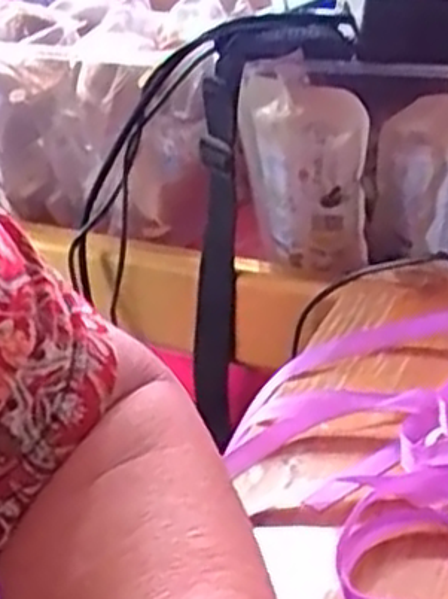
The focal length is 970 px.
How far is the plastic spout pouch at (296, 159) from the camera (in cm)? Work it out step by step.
Opposite edges: (300, 70), (300, 269)
Physical size ≈ 12.5 cm
Size in pixels = 269 - 70 = 199 px
Distance = focal length · physical size / size in pixels = 970 · 12.5 / 199 = 60.9 cm
